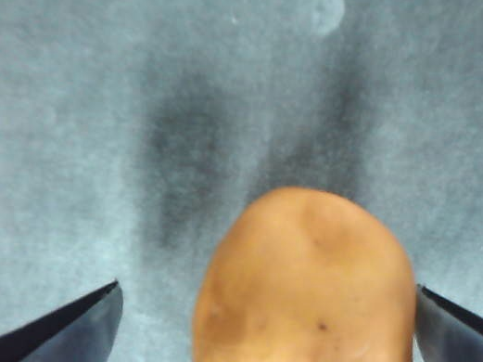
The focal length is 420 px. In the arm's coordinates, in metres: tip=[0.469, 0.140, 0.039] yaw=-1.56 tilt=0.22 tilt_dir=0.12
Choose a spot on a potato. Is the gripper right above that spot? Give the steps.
Potato: at (304, 324)
Going straight down, the gripper lands at: (273, 292)
Error right in the picture ≈ 0.008 m
Error up in the picture ≈ 0.004 m
Picture right, in the arm's axes = (cos(yaw), sin(yaw)) = (cos(-1.56), sin(-1.56)) = (0.011, -1.000)
Picture up, in the arm's axes = (-sin(yaw), cos(yaw)) = (1.000, 0.011)
Move = error right × picture right + error up × picture up = 0.008 × (0.011, -1.000) + 0.004 × (1.000, 0.011) = (0.004, -0.008) m
Target = tip + move = (0.469, 0.140) + (0.004, -0.008) = (0.473, 0.132) m
Length of the move = √(0.004² + (-0.008)²) = 0.009 m
Lined up (within 0.02 m)? 0.009 < 0.02, so yes
